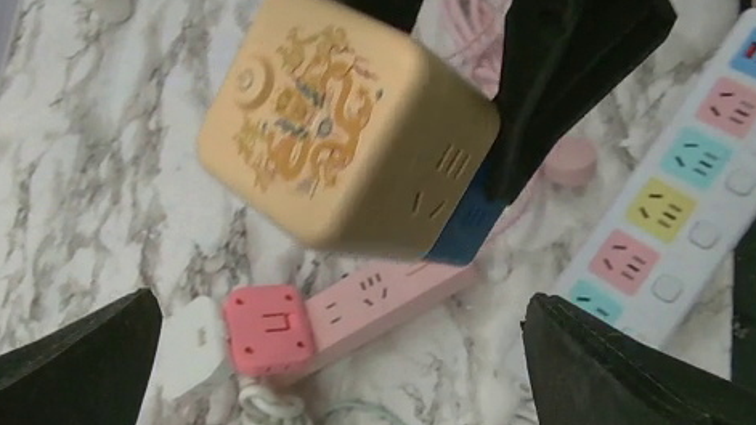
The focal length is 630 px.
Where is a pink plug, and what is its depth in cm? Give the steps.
Location: (267, 321)
Opposite edges: (230, 336), (308, 323)
Span in the image = √((308 - 230)² + (336 - 323)²) = 79 px
Physical span ≈ 5.6 cm
Depth = focal length × physical span / span in the image = 630 × 5.6 / 79 = 44.7 cm
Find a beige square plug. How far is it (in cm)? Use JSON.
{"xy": [339, 125], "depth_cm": 15.0}
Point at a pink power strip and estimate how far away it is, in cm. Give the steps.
Location: (386, 294)
Opposite edges: (351, 275), (383, 332)
Span in the image = √((383 - 351)² + (332 - 275)²) = 65 px
Physical span ≈ 4.8 cm
Depth = focal length × physical span / span in the image = 630 × 4.8 / 65 = 46.5 cm
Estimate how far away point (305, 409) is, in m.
0.486
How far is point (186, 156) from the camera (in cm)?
57.7
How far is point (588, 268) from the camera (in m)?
0.419
